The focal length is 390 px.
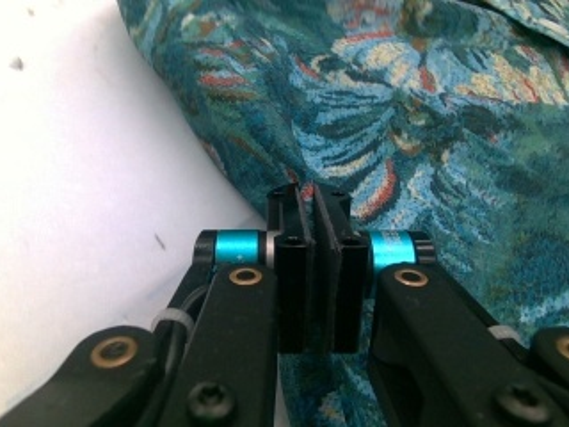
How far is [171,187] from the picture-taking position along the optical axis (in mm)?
123

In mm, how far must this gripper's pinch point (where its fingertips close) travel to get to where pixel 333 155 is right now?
32

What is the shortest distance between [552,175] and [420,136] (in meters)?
0.044

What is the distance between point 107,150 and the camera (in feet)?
0.422

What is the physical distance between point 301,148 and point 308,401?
0.069 metres

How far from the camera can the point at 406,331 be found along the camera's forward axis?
0.210ft

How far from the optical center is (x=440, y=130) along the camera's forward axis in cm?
13.7

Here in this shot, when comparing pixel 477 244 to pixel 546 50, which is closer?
pixel 477 244

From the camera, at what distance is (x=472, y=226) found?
11.8 centimetres

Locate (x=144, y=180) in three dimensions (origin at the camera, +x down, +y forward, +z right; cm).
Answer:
(-1.1, 12.4, -4.5)

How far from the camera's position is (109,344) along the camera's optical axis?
0.058 m

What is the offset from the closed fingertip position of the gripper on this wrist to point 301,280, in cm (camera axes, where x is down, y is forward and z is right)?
(0.7, -3.1, -0.2)

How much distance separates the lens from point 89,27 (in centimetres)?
15.7

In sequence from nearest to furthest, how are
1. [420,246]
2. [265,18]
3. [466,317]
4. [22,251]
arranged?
[466,317] → [420,246] → [22,251] → [265,18]

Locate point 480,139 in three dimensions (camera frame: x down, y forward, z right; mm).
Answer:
(-26, 136, 68)

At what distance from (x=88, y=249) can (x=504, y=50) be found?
0.172 metres

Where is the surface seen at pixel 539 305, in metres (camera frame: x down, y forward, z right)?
(0.025, 0.107, 0.070)

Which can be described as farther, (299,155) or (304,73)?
(304,73)

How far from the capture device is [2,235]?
11.2 centimetres

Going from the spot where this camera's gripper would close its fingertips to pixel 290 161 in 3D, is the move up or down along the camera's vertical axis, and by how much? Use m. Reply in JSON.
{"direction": "up", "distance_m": 0.022}

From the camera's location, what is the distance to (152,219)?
11.7 cm

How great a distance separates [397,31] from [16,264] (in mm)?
161

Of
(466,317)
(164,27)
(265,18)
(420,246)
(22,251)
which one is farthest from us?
(265,18)

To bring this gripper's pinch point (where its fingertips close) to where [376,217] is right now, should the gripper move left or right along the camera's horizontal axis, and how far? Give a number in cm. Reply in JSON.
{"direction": "right", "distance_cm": 2.3}

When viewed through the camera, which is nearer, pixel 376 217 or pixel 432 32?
pixel 376 217

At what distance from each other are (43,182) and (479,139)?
0.147 meters

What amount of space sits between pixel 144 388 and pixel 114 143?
99 mm
